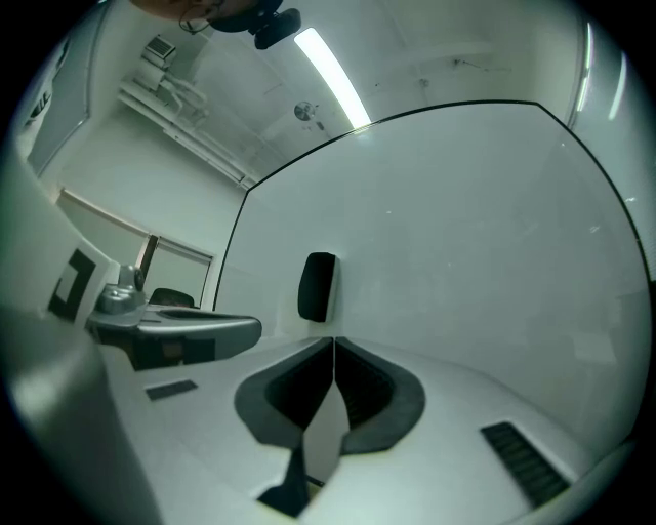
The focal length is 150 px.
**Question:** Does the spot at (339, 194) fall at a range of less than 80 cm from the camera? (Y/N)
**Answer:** Y.

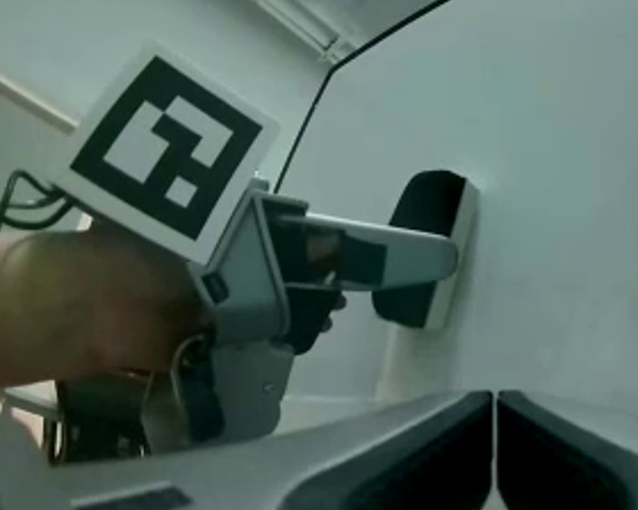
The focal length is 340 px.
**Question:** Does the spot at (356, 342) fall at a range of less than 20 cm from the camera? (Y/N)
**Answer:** N.

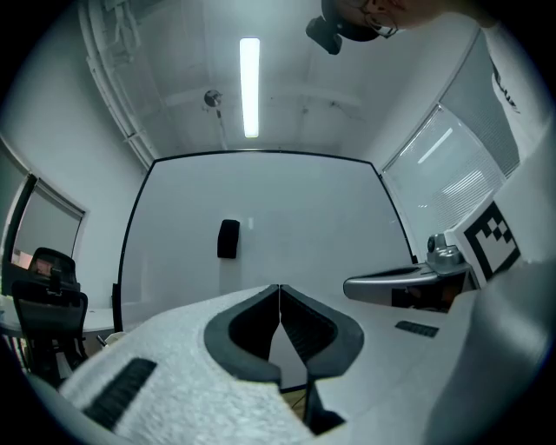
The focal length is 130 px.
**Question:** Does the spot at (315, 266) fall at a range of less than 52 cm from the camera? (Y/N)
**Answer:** Y.

